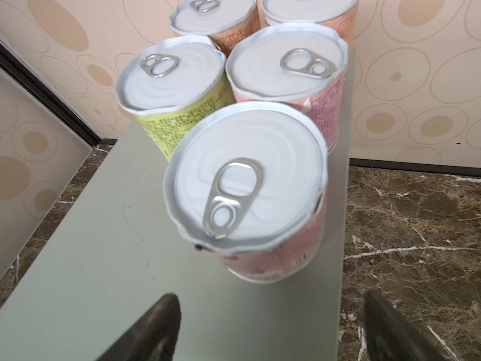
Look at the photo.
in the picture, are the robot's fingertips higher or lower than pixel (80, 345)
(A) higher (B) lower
(A)
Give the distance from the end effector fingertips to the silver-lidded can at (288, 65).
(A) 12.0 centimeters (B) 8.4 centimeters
(A)
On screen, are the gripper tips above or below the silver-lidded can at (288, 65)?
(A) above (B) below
(B)
